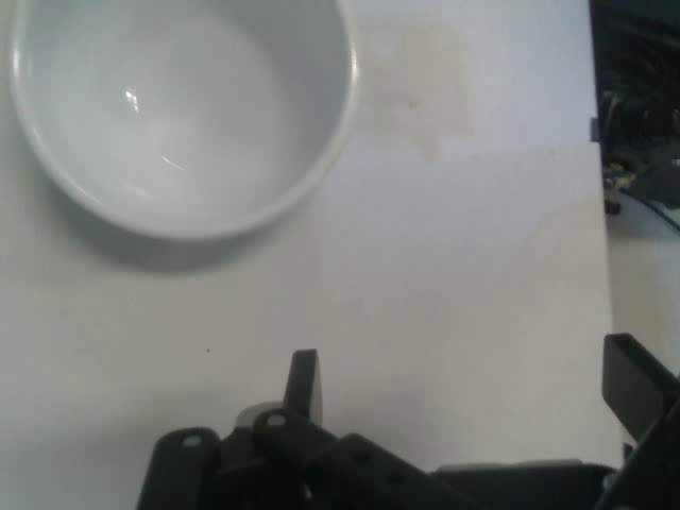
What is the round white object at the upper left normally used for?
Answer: Holding or serving food.
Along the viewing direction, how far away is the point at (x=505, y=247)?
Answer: 0.355 metres
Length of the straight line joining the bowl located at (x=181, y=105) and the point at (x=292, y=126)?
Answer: 0.060 metres
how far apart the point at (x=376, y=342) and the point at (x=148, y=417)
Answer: 0.130 metres
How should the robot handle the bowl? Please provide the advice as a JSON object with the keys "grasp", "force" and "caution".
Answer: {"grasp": "Pinch the rim with one finger inside and one outside", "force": "gentle but firm", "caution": "Avoid knocking it against hard surfaces, as it may be breakable"}
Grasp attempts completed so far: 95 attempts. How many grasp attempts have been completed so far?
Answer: A total of 95 grasp attempts have been completed so far.
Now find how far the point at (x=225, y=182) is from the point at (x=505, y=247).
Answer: 0.156 metres
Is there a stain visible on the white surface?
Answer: Yes, a pale brownish stain is visible on the white surface.
